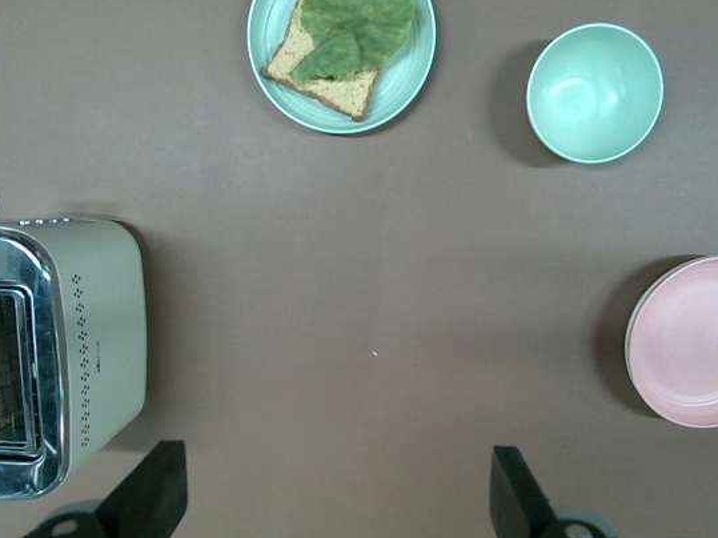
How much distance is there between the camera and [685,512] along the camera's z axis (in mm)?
616

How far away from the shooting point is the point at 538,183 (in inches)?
22.53

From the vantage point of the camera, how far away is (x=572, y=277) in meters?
0.584

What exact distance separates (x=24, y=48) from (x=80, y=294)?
1.023ft

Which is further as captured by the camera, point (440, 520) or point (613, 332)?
point (440, 520)

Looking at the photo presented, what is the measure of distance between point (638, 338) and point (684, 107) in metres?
0.258

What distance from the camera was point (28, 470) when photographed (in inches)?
18.79

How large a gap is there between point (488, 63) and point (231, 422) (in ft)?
1.685

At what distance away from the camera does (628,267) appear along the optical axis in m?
0.578

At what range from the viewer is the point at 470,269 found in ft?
1.937

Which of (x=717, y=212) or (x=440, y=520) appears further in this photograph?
(x=440, y=520)

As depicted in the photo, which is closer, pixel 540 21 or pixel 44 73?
pixel 540 21

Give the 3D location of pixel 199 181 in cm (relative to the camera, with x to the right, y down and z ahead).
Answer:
(-18.2, -9.9, 59.4)

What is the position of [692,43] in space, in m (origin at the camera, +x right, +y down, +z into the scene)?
(0.356, -0.241, 0.542)

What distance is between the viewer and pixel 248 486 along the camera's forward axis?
644mm

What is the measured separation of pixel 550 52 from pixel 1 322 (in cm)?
58.1

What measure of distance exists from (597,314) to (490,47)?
323 millimetres

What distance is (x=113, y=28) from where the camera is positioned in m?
0.575

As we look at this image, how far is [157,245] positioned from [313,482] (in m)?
0.345

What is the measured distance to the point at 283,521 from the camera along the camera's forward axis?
25.51 inches

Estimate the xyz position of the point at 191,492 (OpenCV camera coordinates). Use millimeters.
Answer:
(-212, 283, 649)
